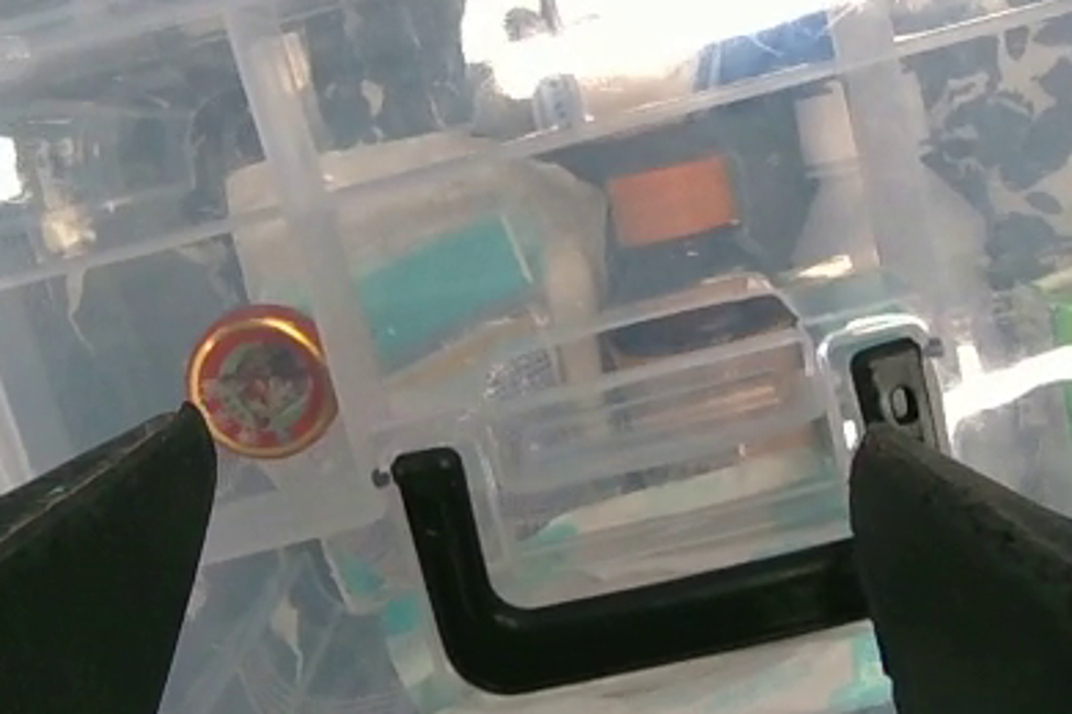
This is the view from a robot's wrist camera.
Query: Ranking the objects by how close they appear to the image's bottom edge, closest first, does the black handle rank above the orange cap at (677, 201)?
Result: yes
Query: If the black handle tows the orange cap at (677, 201) behind it, which way is the pair heading in the image, left or right?
Result: left
Query: If a person has spotted the orange cap at (677, 201), is looking rightward in the picture the right advice for finding the black handle?
Result: no
